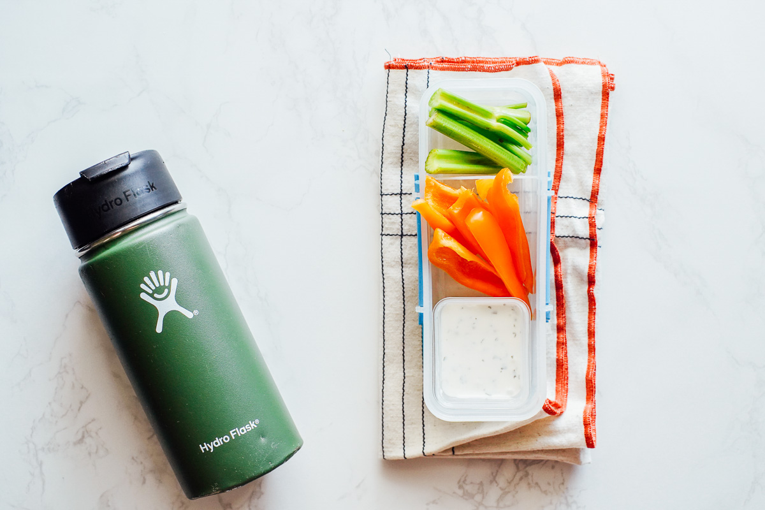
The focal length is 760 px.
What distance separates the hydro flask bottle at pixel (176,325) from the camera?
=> It's 40.2 centimeters away.
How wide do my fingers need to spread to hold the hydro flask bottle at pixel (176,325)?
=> 6.8 centimeters wide.
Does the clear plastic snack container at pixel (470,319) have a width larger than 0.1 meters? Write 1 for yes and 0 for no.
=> 0
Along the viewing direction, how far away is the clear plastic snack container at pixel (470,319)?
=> Depth: 43.1 centimeters.
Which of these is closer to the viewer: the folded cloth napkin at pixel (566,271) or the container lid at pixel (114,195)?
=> Closer: the container lid
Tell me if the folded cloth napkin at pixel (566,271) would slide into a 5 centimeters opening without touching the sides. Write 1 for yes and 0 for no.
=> 0
